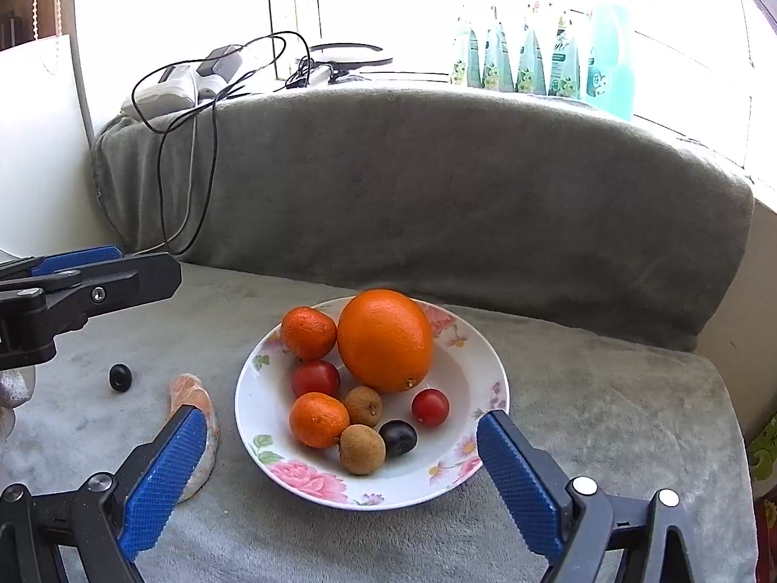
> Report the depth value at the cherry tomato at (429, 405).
I'd say 211 mm.
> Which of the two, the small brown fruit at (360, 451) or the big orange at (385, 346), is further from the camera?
The farther one is the big orange.
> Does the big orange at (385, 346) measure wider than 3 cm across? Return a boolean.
true
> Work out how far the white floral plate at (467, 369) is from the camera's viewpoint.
Its depth is about 234 mm.
